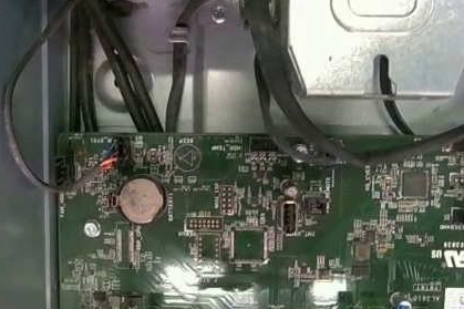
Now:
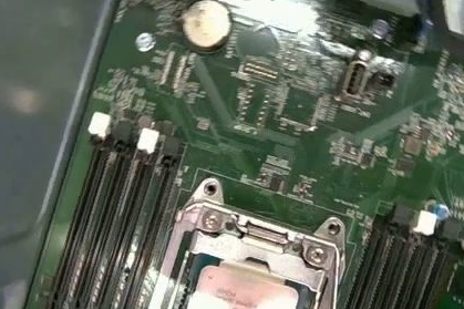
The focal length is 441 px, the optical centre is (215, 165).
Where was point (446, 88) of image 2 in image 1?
[378, 188]
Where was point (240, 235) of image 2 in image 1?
out of view
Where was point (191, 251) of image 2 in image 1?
out of view
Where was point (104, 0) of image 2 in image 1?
[43, 209]
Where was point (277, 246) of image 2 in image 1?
out of view
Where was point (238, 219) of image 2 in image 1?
out of view
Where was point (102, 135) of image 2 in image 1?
out of view
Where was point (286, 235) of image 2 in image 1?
out of view
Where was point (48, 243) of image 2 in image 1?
out of view
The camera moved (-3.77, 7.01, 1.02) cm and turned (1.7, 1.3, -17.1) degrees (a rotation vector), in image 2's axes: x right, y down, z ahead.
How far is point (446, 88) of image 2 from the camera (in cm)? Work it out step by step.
Match in image 1: (378, 188)
Lens distortion: small
Corrected for the turn = (378, 188) rotated by (-1.7, -1.3, 17.1) degrees = (352, 246)
Parallax in y = 246 − 88 = 158 px
Pixels from centre = 246 − 165 = 81 px
Depth = (focal length × move down − pixels from centre × move ahead) ÷ parallax = (441 × 7.01 − 81 × 1.02) ÷ 158 = (3091.41 − 82.62) ÷ 158 = 3008.79 ÷ 158 = 19.0 cm
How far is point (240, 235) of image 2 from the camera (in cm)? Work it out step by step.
Match in image 1: out of view, so can't triangulate
Estimated depth ≈ 18.7 cm
